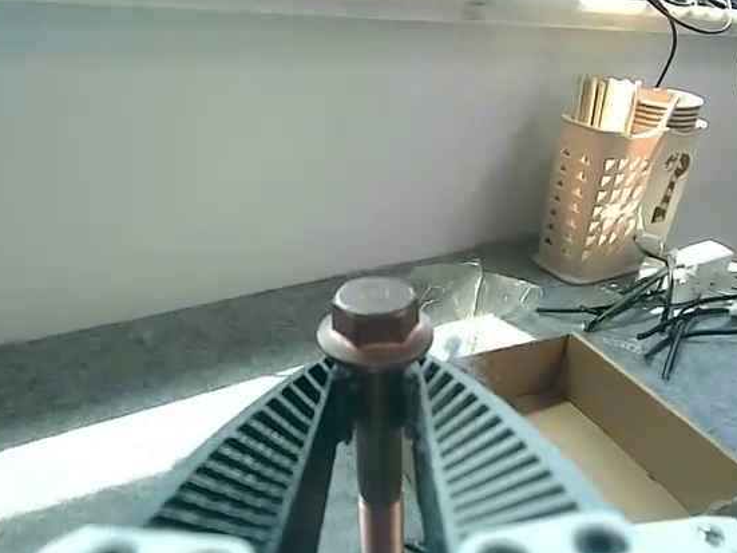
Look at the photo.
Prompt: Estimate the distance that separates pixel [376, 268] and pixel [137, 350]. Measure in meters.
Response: Roughly 0.243 meters in a straight line.

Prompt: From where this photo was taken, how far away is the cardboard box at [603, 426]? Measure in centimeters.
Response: 41.0 centimeters.

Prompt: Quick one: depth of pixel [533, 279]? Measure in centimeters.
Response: Somewhere near 61.6 centimeters.

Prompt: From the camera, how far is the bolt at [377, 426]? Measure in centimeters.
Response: Approximately 11.8 centimeters.

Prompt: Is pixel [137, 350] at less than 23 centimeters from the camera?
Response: No

